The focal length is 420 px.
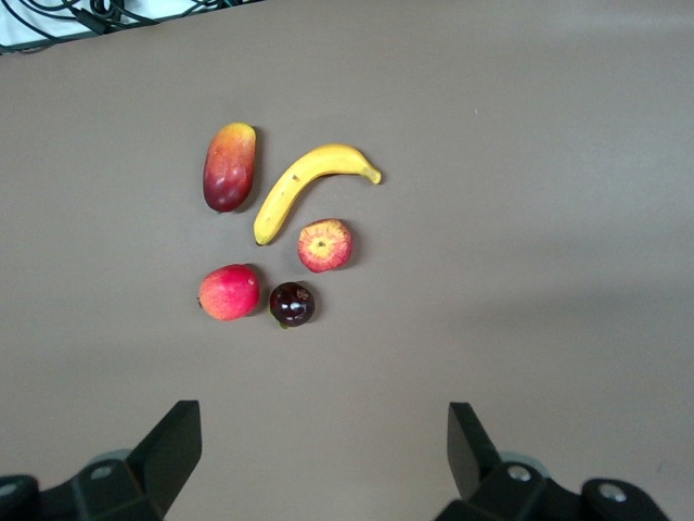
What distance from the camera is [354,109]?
1.871 ft

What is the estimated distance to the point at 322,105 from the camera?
0.576 meters

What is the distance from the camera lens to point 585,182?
0.536m

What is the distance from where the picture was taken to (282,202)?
55.6 centimetres

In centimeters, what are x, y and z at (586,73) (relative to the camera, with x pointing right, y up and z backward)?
(29.7, 24.2, -52.6)

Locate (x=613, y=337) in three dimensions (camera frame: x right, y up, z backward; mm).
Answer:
(344, -94, -547)

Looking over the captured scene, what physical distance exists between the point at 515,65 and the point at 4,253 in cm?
80.5

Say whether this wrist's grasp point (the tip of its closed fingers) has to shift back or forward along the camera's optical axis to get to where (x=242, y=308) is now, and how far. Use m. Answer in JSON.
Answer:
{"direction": "forward", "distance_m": 0.396}

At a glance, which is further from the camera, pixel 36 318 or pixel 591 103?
pixel 36 318

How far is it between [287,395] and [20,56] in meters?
0.647

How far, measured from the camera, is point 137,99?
2.004 feet

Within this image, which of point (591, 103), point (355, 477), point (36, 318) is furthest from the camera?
point (36, 318)

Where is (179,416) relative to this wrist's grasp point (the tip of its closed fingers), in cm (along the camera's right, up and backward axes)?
(-4.5, 1.3, 2.9)

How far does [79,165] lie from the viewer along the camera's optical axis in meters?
0.631

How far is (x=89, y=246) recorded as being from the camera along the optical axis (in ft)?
2.098

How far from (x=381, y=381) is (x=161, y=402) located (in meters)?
0.343

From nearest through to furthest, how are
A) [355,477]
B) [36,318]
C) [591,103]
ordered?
1. [591,103]
2. [355,477]
3. [36,318]

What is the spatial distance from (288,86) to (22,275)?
1.685ft

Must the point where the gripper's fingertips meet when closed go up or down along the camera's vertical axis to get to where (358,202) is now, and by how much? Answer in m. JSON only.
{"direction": "up", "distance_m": 0.148}

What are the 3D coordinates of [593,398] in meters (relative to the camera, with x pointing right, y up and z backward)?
(0.325, -0.178, -0.556)

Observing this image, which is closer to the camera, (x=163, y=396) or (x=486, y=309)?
(x=486, y=309)

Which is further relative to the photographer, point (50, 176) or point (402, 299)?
point (50, 176)

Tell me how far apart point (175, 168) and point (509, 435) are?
0.607m

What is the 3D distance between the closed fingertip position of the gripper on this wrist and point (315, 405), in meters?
0.471

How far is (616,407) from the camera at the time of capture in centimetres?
55.4

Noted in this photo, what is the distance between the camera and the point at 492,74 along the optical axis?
1.776ft

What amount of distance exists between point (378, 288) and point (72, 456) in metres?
0.570
